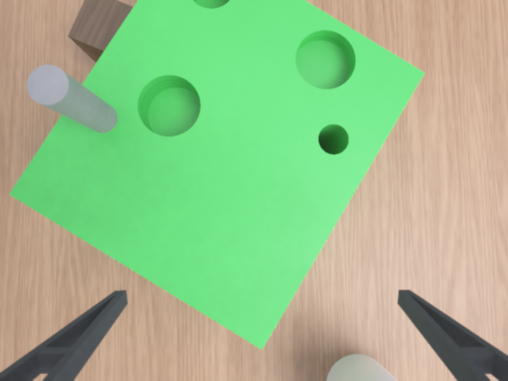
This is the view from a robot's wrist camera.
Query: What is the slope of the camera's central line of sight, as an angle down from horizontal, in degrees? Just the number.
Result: 87
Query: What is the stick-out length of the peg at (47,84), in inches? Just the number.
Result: 1.6
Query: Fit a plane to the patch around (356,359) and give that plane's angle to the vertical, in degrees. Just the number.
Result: 6
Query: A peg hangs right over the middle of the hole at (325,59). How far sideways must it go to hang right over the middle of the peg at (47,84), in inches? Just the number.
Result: 4.5
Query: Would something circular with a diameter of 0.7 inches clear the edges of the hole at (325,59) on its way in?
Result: Yes
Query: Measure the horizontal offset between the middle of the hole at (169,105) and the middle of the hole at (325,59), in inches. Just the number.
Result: 3.2
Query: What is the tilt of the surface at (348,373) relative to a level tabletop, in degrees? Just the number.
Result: 85
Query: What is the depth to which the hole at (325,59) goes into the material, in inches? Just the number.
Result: 0.4
